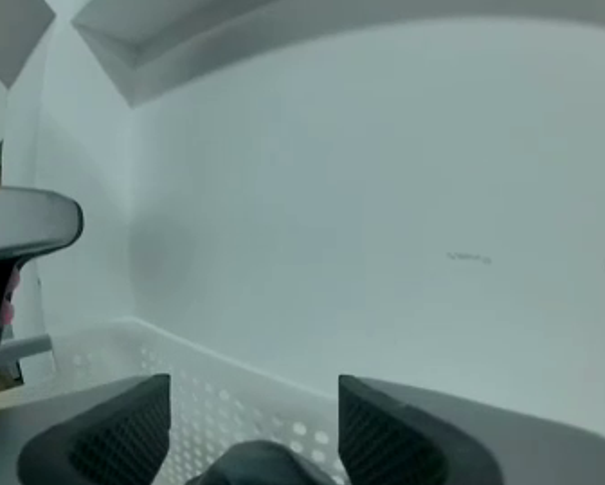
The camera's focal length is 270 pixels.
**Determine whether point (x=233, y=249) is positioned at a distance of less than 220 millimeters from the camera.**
No

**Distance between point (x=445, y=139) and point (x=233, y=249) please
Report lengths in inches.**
Around 11.7 inches

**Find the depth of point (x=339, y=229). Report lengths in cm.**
Around 32.1 centimeters

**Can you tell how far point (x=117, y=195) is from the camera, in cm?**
Around 44.2 centimeters

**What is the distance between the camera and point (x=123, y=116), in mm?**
Around 438 millimeters

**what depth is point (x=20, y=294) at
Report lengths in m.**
Around 0.397 meters

